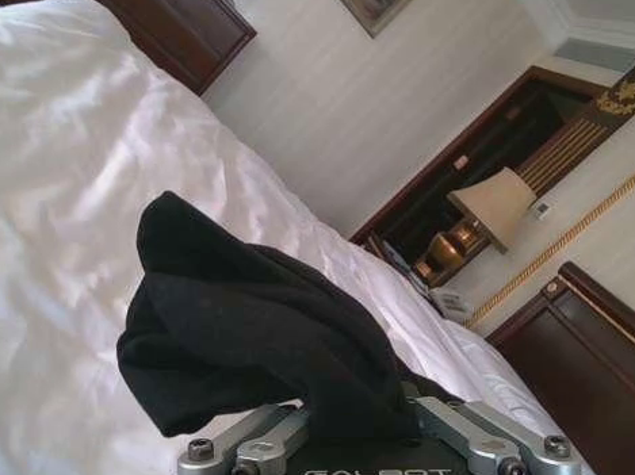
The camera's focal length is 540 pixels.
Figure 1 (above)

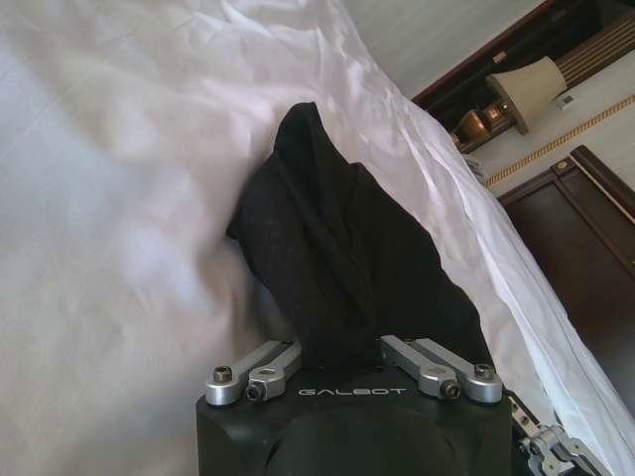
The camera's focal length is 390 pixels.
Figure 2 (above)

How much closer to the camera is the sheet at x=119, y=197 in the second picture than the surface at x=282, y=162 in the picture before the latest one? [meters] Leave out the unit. 3.58
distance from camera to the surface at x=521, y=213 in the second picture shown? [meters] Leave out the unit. 2.14
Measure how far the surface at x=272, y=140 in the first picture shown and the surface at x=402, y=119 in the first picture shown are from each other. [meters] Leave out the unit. 0.91
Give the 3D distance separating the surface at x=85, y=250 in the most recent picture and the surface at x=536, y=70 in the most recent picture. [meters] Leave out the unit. 2.69
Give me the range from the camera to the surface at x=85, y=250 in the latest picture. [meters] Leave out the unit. 0.13
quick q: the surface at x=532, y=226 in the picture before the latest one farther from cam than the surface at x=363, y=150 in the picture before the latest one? nope
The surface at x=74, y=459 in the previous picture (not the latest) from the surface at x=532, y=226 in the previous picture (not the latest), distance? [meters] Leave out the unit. 2.78
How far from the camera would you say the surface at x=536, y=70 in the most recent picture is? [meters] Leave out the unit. 2.24
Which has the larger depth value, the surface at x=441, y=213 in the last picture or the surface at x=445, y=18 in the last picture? surface at x=445, y=18 in the last picture
